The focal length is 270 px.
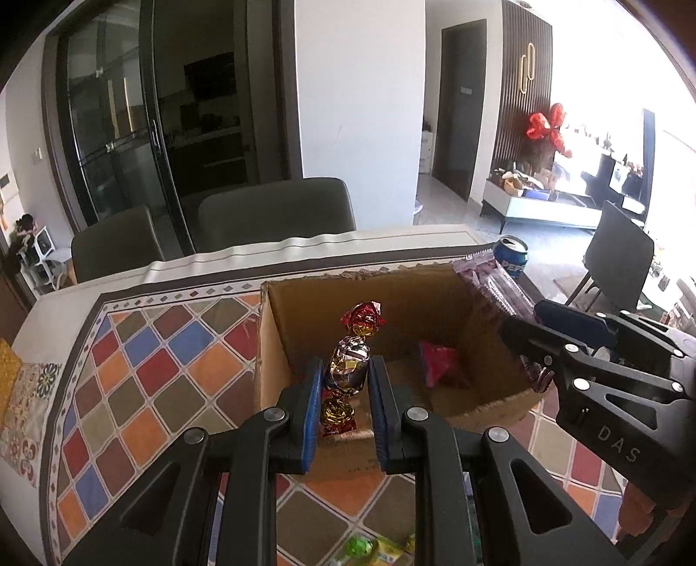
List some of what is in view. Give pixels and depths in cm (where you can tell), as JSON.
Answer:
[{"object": "pink packet", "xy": [437, 362], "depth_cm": 28.4}, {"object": "open cardboard box", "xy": [279, 331]}, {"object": "foil-wrapped candy", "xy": [348, 364], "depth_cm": 11.0}, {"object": "blue Pepsi can", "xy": [511, 257], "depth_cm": 35.2}]

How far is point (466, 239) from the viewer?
1.893ft

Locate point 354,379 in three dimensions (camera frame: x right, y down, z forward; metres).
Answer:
(0.004, 0.035, 0.109)

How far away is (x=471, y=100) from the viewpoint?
2019mm

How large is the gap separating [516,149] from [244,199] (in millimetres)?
2509

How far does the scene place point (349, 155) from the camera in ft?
3.760

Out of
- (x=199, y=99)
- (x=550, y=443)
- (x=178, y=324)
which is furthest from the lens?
(x=199, y=99)

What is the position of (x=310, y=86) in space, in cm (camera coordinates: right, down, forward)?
(-14.8, -89.8, 88.6)

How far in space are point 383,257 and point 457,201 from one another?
249.6 cm

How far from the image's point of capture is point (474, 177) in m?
2.295

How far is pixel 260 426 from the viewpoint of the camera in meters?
0.070

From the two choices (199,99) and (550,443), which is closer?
(550,443)

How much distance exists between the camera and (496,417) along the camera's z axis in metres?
0.154

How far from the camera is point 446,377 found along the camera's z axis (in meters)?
0.297

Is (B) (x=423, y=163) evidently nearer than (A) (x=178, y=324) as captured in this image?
No

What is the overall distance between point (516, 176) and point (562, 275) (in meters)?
0.904

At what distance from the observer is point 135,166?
1947mm

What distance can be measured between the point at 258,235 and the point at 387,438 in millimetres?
578
